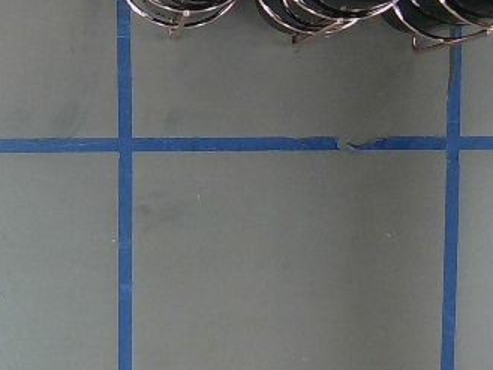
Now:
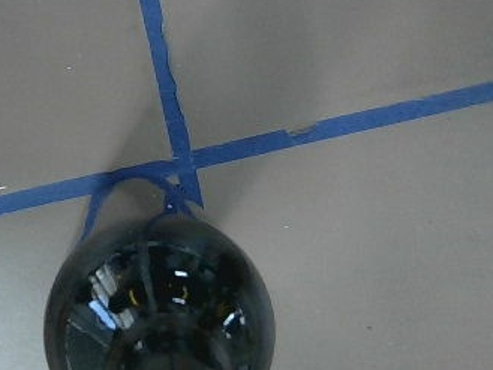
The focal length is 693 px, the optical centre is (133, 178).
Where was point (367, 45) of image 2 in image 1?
out of view
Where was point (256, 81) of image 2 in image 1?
out of view
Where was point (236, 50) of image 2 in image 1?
out of view
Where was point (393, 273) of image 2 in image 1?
out of view
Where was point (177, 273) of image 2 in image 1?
out of view
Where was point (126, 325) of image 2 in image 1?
out of view
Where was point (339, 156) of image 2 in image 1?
out of view
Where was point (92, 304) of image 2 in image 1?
out of view
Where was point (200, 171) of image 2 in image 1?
out of view
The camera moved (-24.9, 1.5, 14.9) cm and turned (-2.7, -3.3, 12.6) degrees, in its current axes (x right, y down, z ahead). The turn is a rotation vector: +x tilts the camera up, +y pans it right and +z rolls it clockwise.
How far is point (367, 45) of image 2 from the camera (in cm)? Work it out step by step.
Same point in image 1: out of view, so can't triangulate
Depth ≈ 34.9 cm
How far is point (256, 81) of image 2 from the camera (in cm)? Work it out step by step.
Same point in image 1: out of view, so can't triangulate
Depth ≈ 35.3 cm
